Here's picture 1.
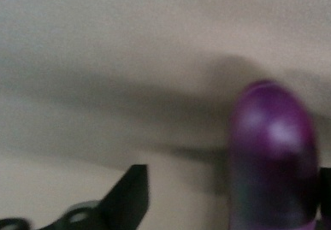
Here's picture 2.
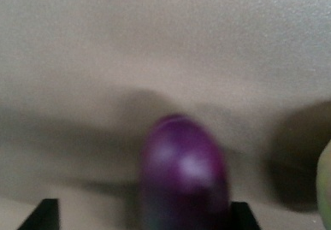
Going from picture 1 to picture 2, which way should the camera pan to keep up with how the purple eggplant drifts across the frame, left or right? Left
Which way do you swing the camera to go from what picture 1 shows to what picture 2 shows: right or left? Right
